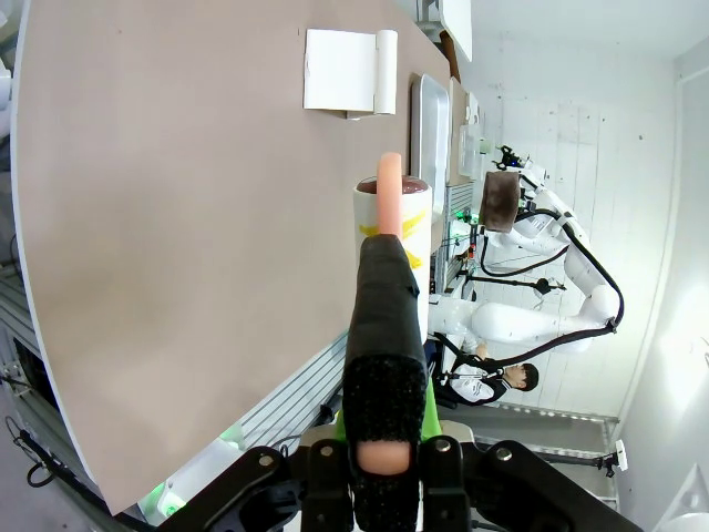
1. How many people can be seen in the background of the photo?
One person can be seen in the background.
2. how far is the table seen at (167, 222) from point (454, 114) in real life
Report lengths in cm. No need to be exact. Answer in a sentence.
The straight-line distance between point (454, 114) and the table seen at (167, 222) is 212 cm.
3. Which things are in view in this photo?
In view are a tan table, a white roll partly unrolled, a white and yellow container, a metal tray, a black gripper, a white robot arm and a person.
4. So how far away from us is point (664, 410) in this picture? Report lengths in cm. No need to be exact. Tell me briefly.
Point (664, 410) has a depth from the camera of 263 cm.
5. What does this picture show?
It shows a sideways wrist-camera view of a gripper beside a large tan work surface, with a white robot arm and a person in the background.
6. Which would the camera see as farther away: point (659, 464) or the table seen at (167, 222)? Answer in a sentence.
Of point (659, 464) and the table seen at (167, 222), the one farther from the camera is point (659, 464).
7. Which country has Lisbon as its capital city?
Portugal
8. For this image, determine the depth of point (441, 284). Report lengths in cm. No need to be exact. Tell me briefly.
Point (441, 284) sits 232 cm from the camera.
